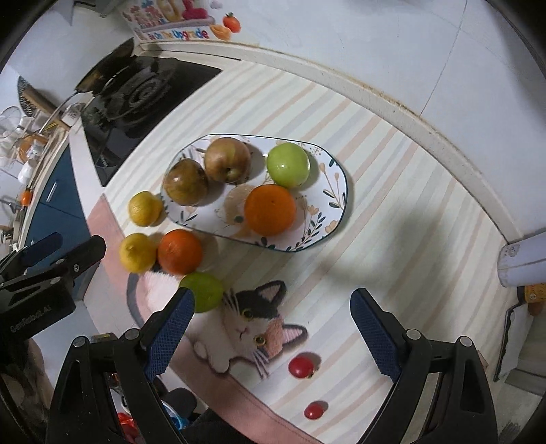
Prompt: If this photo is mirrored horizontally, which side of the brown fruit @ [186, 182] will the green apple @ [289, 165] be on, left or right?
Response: left

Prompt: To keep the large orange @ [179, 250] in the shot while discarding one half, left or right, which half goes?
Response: right

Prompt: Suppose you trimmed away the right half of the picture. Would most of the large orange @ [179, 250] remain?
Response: yes

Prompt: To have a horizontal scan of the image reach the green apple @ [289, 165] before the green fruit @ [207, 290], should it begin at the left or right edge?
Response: right

